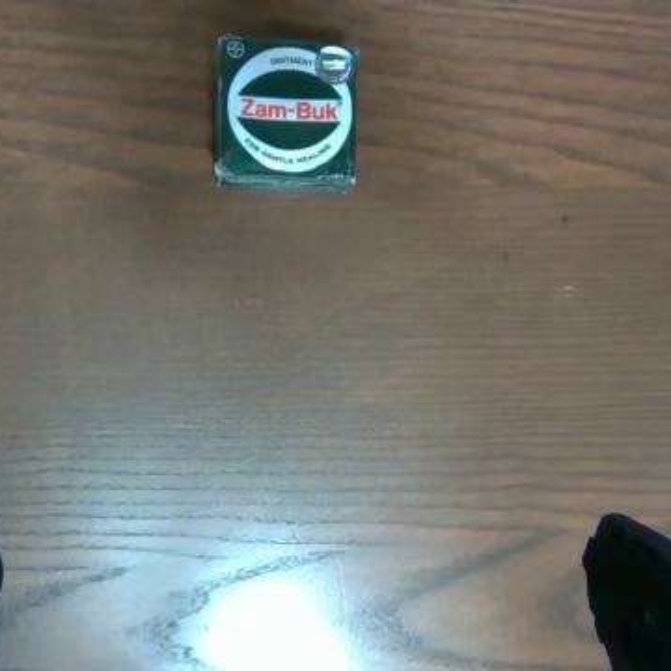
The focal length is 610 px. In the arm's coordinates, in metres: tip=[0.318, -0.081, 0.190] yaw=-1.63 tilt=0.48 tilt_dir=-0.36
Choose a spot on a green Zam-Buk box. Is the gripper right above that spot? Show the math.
Green Zam-Buk box: at (287, 81)
Going straight down, the gripper lands at: (224, 405)
Offset right in the picture ≈ 0.025 m
Offset up in the picture ≈ 0.148 m
Picture right, in the arm's axes = (cos(yaw), sin(yaw)) = (cos(-1.63), sin(-1.63)) = (-0.059, -0.998)
Picture up, in the arm's axes = (-sin(yaw), cos(yaw)) = (0.998, -0.059)
Move = offset right * picture right + offset up * picture up = 0.025 * (-0.059, -0.998) + 0.148 * (0.998, -0.059) = (0.146, -0.034) m
New position = tip + move = (0.318, -0.081) + (0.146, -0.034) = (0.464, -0.115) m
Distance to move = sqrt(0.146^2 + (-0.034)^2) = 0.150 m
Lined up (within 0.02 m)? 0.150 >= 0.02, so no
